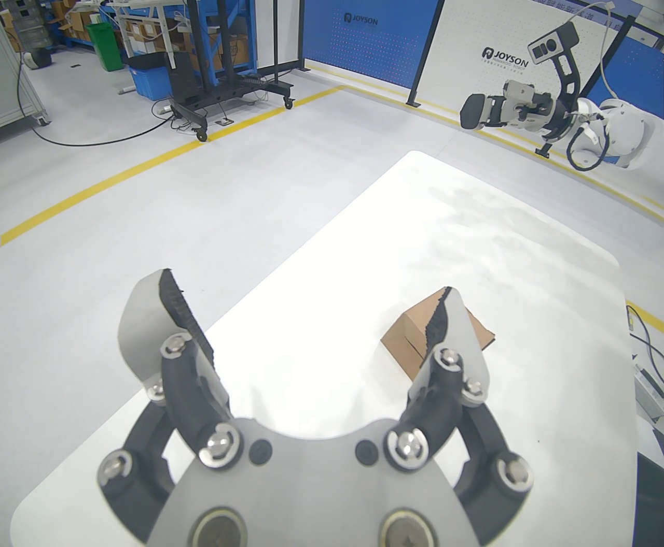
depth reading for the carton @ <404, 332>:
0.30 m
sensor-to-point at <448, 132> distance:
2.39 m
the point at <380, 56> camera distance:
2.57 m
the point at <345, 9> depth from viewpoint:
2.48 m
depth gap the point at <163, 235> vs the point at <512, 287>:
0.78 m
